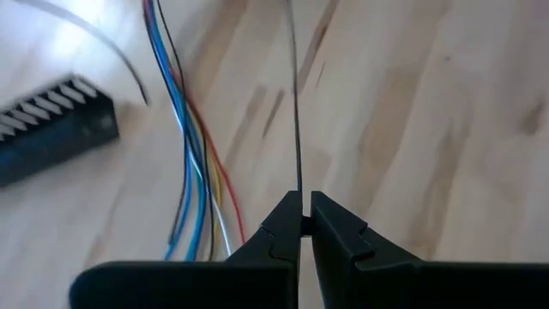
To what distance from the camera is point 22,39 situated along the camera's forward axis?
338mm

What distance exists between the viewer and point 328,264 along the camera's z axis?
0.075 metres

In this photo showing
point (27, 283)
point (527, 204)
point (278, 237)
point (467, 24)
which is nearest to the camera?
point (278, 237)

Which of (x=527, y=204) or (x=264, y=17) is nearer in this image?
(x=527, y=204)

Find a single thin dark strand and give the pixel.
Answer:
[298, 172]

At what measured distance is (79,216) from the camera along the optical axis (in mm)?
261

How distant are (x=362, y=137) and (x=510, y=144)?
0.107 metres

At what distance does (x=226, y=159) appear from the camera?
0.807 feet

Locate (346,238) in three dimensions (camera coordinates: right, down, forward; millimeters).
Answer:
(17, 20, 67)

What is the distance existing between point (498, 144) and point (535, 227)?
0.201ft

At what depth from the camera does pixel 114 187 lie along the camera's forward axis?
0.261 m

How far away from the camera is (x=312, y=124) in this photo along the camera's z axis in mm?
238

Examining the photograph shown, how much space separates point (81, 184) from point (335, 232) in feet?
0.938

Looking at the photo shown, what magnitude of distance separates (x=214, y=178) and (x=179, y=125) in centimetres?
6.5

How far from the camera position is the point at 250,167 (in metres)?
0.240

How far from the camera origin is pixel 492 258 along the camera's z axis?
18.9 cm

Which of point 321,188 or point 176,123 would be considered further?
point 176,123

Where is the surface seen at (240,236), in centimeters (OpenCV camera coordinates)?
(-2.9, 6.5, 22.7)
